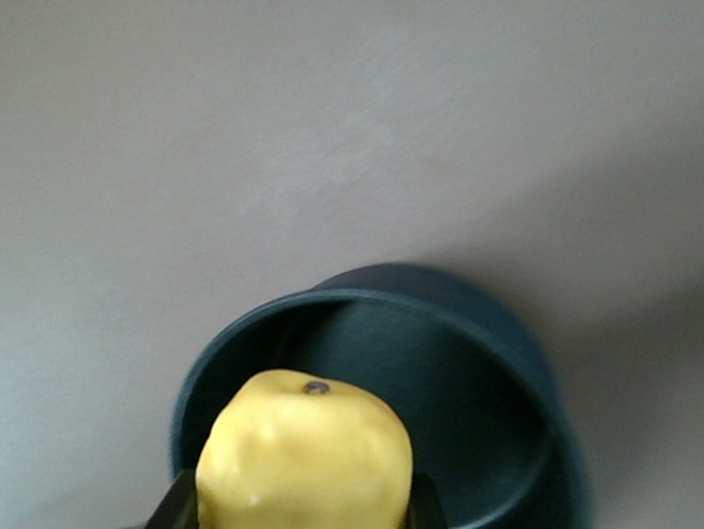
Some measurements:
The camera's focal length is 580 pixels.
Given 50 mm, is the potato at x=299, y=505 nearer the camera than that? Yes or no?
No
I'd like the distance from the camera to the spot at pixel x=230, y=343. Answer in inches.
9.2 in
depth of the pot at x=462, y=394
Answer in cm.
28.6 cm
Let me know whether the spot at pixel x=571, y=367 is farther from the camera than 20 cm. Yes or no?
Yes
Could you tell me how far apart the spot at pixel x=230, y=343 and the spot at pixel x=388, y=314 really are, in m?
0.088 m
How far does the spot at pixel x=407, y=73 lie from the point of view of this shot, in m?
0.269 m
